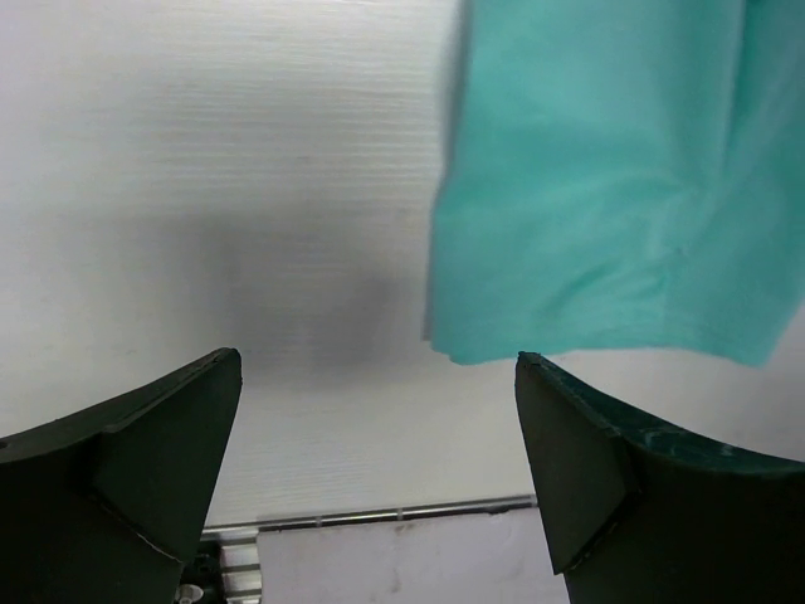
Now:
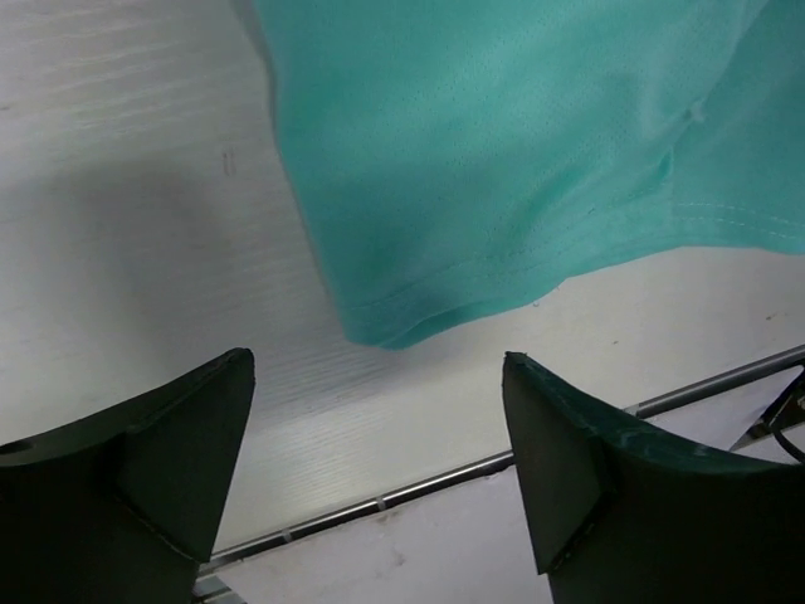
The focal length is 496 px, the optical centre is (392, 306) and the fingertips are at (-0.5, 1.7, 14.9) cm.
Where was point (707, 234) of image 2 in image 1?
[688, 339]
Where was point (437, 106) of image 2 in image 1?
[528, 212]
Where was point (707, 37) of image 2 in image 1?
[692, 208]
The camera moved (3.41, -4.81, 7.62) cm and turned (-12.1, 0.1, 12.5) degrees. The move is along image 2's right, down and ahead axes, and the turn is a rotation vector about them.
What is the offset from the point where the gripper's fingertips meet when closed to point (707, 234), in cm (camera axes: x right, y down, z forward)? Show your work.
In image 1: (688, 339)
Lens distortion: small
Without the rotation = (688, 339) rotated by (12.1, -0.1, -12.5) degrees = (682, 168)
Parallax in y = 168 - 234 = -66 px
Pixels from centre = 168 - 306 = -138 px
Depth = (focal length * move down - pixels from centre * move ahead) / parallax = (496 * (-4.81) - (-138) * 7.62) / (-66) = (-2385.76 - (-1051.56)) / (-66) = -1334.2 / (-66) = 20.2 cm
Right of the camera: about 13.0 cm
Down from the camera: about -3.0 cm
Offset = (right, down, depth) - fingertips = (13.0, -3.0, 20.2) - (-0.5, 1.7, 14.9) = (13.5, -4.7, 5.3) cm
Between the fingers? no
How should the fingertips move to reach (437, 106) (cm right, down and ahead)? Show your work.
In image 1: (528, 212)
Lens distortion: small
Without the rotation = (528, 212) rotated by (12.1, -0.1, -12.5) degrees = (500, 68)
Parallax in x = 500 - 437 = 63 px
Pixels from centre = 500 - 392 = 108 px
Depth = (focal length * move right - pixels from centre * move ahead) / parallax = (496 * 3.41 - 108 * 7.62) / 63 = (1691.36 - 822.96) / 63 = 868.4 / 63 = 13.8 cm
Right of the camera = (x - centre x) * depth / focal length = (437 - 392) * 13.8 / 496 = 1.3 cm
Down from the camera = (y - centre y) * depth / focal length = (106 - 306) * 13.8 / 496 = -5.6 cm
Offset = (right, down, depth) - fingertips = (1.3, -5.6, 13.8) - (-0.5, 1.7, 14.9) = (1.8, -7.3, -1.1) cm
Between the fingers? no
